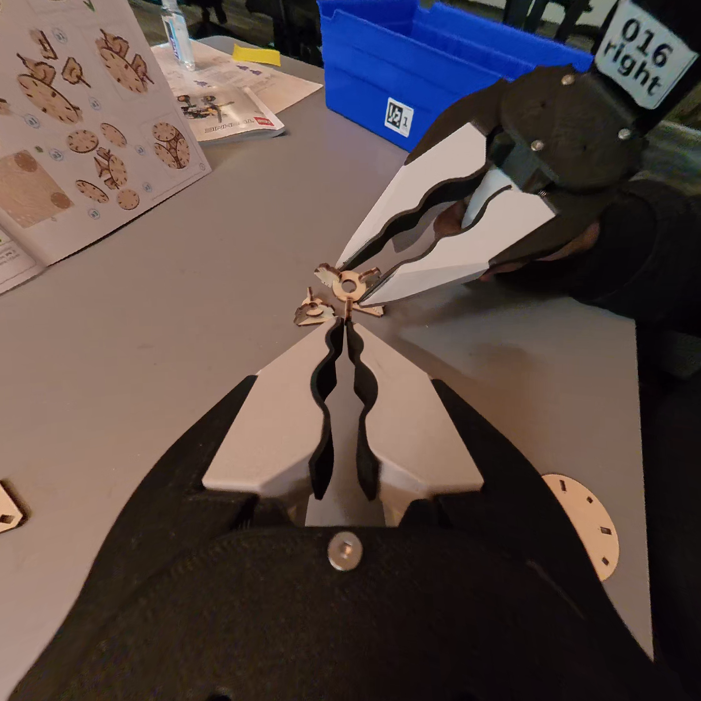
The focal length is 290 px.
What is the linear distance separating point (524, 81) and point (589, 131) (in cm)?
4.2

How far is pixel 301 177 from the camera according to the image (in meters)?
0.333

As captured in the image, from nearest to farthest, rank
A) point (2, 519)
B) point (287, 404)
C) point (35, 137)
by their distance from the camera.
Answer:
1. point (287, 404)
2. point (2, 519)
3. point (35, 137)

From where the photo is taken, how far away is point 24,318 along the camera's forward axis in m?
0.200

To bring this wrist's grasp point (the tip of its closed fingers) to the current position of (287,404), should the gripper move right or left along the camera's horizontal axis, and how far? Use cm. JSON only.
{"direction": "left", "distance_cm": 1.8}

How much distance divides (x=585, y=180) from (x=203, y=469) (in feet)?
0.640

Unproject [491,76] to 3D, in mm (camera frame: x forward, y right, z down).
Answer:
(280, 134, -261)

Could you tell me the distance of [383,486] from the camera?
7.2cm

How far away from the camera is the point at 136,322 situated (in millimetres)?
209

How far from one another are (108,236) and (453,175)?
277mm

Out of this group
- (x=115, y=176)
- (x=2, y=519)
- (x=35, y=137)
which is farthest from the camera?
(x=115, y=176)

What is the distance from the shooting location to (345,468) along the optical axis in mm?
174

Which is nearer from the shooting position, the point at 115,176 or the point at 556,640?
the point at 556,640

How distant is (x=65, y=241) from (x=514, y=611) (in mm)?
330

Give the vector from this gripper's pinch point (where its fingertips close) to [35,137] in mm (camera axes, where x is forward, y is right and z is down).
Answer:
(51, -218, -133)

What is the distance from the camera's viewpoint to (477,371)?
221 millimetres

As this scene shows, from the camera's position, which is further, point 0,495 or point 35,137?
point 35,137

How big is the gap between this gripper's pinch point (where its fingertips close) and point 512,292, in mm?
196

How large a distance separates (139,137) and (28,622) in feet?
1.087

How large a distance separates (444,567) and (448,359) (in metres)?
0.188

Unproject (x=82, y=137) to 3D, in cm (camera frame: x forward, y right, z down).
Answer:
(22.4, -20.4, -16.3)

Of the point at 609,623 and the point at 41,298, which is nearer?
the point at 609,623

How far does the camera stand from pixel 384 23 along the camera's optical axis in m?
0.426

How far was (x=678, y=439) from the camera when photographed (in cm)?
19.9

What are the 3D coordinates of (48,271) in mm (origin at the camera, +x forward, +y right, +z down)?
(223, -229, -60)

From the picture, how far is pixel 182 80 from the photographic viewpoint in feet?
1.400

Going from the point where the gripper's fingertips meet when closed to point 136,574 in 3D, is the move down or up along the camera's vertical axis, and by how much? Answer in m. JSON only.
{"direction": "down", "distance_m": 0.053}
